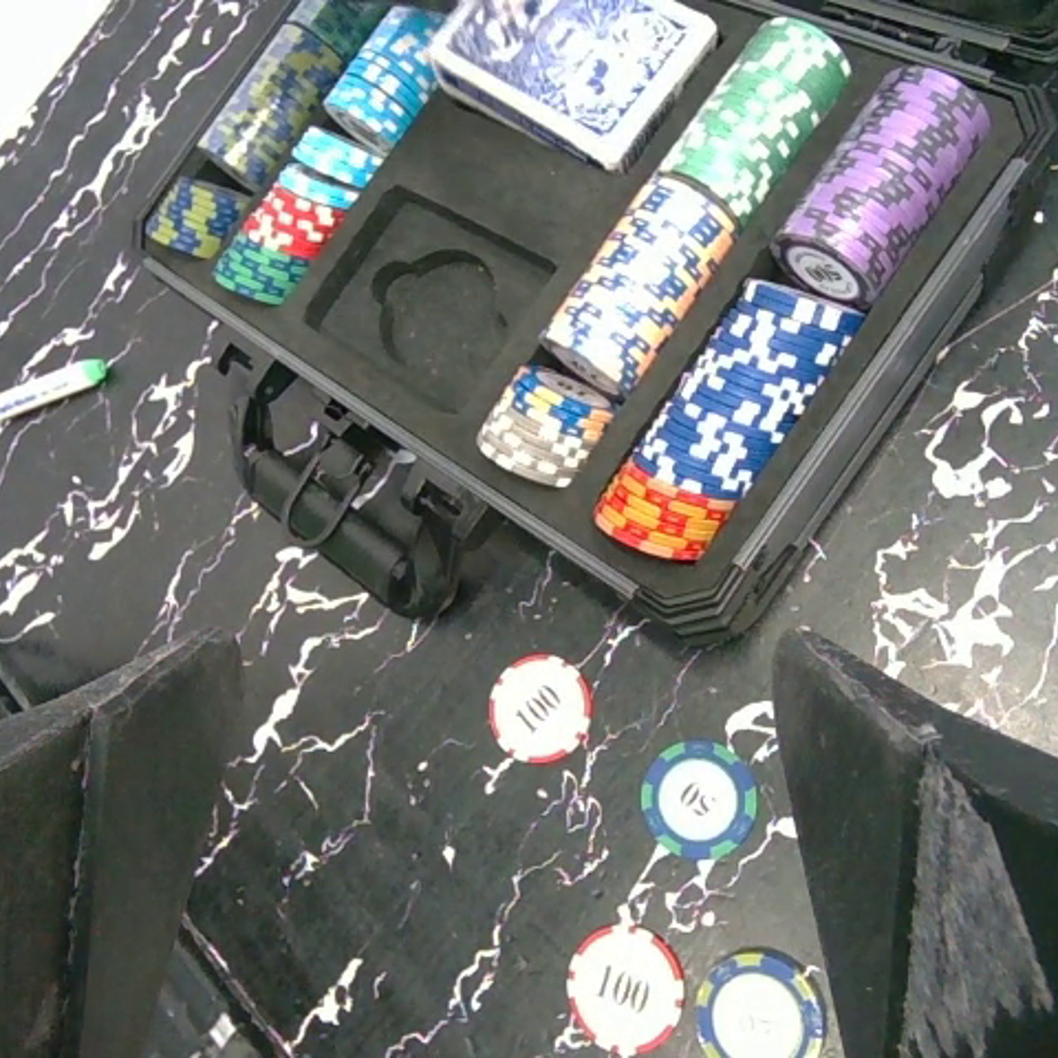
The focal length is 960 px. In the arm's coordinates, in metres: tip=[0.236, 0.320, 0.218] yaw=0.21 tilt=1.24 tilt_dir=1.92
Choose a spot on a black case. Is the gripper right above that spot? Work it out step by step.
Black case: pixel (415, 314)
Going straight down, the gripper lands at: (742, 772)
Offset right in the picture ≈ -0.111 m
Offset up in the picture ≈ 0.184 m
Picture right, in the arm's axes = (cos(yaw), sin(yaw)) = (cos(0.21), sin(0.21)) = (0.978, 0.208)
Picture up, in the arm's axes = (-sin(yaw), cos(yaw)) = (-0.208, 0.978)
Move = offset right × picture right + offset up × picture up = -0.111 × (0.978, 0.208) + 0.184 × (-0.208, 0.978) = (-0.147, 0.157) m
Goal = tip + move = (0.236, 0.320) + (-0.147, 0.157) = (0.089, 0.477) m
Length of the move = √((-0.147)² + 0.157²) = 0.215 m
Lined up (within 0.02 m)? 0.215 ≥ 0.02, so no
